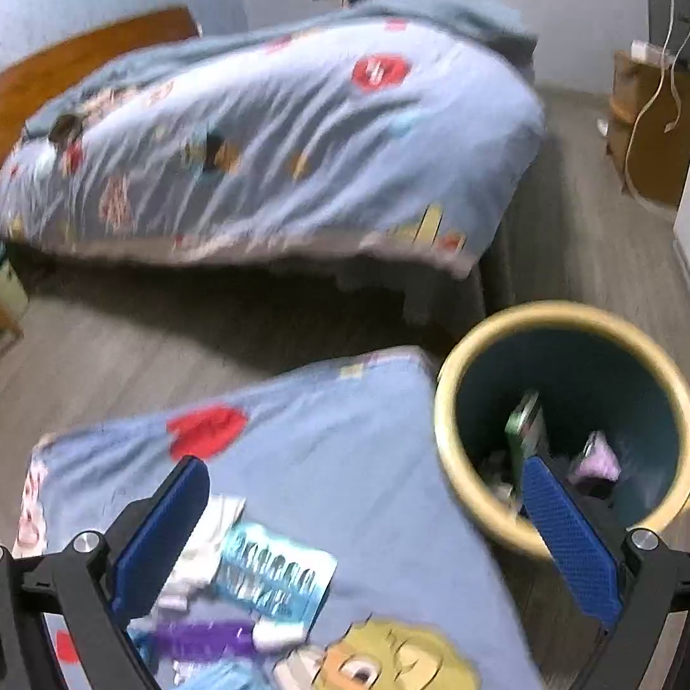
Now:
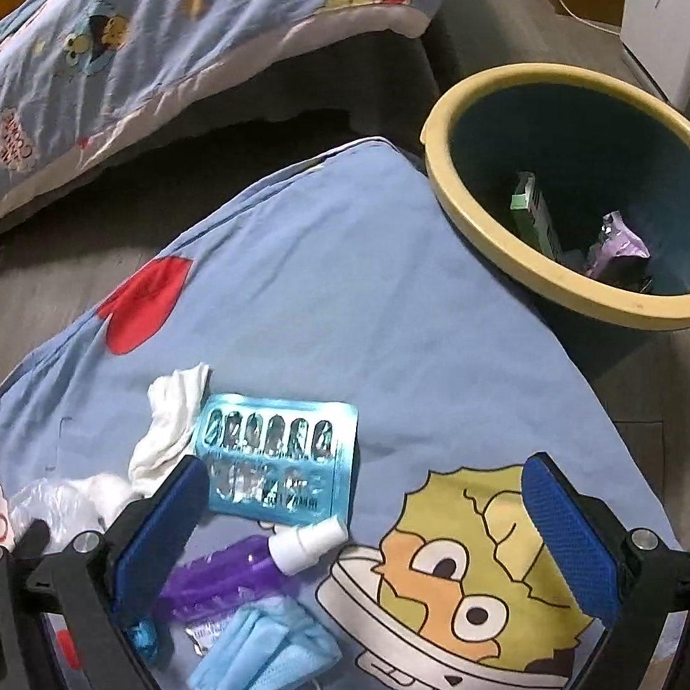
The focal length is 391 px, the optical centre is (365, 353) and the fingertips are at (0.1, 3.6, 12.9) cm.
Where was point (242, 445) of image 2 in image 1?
[253, 564]
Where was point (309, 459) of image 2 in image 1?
[295, 587]
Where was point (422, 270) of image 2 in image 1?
[407, 484]
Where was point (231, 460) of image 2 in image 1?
[243, 570]
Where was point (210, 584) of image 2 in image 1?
[205, 638]
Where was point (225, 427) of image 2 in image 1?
[245, 549]
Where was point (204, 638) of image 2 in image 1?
[185, 671]
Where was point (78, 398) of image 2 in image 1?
[135, 480]
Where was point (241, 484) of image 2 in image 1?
[246, 586]
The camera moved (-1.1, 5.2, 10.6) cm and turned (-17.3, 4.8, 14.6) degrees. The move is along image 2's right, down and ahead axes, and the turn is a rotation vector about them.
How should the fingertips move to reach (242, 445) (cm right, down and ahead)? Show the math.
Match in image 1: (253, 564)
Lens distortion: significant, but it mostly cancels in the depth
With the camera's turn undone = (253, 564) rotated by (17.3, -4.8, -14.6) degrees = (270, 456)
Disparity in x = 270 - 242 = 28 px
Pixels from centre = 270 - 365 = -95 px
Depth = (focal length * move right - pixels from centre * move ahead) / disparity = (391 * (-1.1) - (-95) * 10.6) / 28 = (-430.1 - (-1007)) / 28 = 576.9 / 28 = 20.6 cm
Right of the camera ~ -6.9 cm
Down from the camera ~ 5.2 cm
From the fingertips = (right, down, depth) - fingertips = (-6.9, 5.2, 20.6) - (0.1, 3.6, 12.9) = (-7.0, 1.6, 7.7) cm
If I closed now, would that point be between the fingertips? no
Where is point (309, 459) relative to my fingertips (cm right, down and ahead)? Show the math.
Match in image 1: (295, 587)
Lens distortion: too large to triangulate
Depth by eye ~ 19.6 cm
Right of the camera ~ -2.9 cm
Down from the camera ~ 5.5 cm
From the fingertips = (right, down, depth) - fingertips = (-2.9, 5.5, 19.6) - (0.1, 3.6, 12.9) = (-3.0, 1.9, 6.7) cm
If I closed now, would that point be between the fingertips? no
